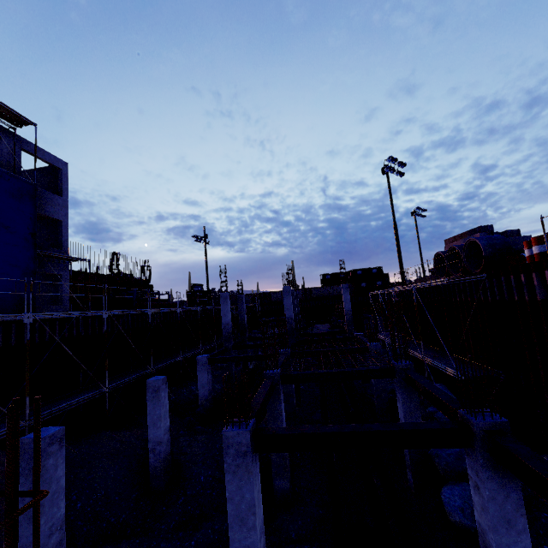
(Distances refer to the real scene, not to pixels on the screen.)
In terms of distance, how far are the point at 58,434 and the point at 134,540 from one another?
5.34 m

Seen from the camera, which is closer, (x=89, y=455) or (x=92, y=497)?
(x=92, y=497)

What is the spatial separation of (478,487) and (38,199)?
25.6m

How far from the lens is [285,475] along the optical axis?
10.3 metres

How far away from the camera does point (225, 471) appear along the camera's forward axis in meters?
5.78

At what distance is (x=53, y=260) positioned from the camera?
19094 millimetres

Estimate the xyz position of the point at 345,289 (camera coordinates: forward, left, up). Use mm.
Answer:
(25281, -6597, -1462)

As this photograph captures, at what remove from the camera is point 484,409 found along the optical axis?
18.7 feet

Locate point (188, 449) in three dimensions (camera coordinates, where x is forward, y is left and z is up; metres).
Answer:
(13.10, 4.07, -8.41)

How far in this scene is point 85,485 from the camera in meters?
10.6

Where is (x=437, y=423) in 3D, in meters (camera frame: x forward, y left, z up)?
(5.62, -3.35, -3.07)

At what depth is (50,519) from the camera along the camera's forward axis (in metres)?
6.42

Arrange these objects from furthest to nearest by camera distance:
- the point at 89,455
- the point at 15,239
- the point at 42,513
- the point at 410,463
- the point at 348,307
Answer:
the point at 348,307, the point at 15,239, the point at 89,455, the point at 410,463, the point at 42,513

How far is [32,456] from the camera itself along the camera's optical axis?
6.43 meters

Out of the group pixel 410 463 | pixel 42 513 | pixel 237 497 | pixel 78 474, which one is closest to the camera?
pixel 237 497

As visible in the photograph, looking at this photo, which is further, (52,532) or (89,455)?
(89,455)

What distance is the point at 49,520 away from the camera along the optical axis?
6.40m

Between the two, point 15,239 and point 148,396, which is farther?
point 15,239

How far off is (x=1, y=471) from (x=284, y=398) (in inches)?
461

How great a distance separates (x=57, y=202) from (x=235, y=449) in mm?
22405

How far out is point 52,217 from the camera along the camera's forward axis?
19.5 metres

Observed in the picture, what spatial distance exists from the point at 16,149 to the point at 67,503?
1995 centimetres

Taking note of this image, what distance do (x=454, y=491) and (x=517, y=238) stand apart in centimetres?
1702
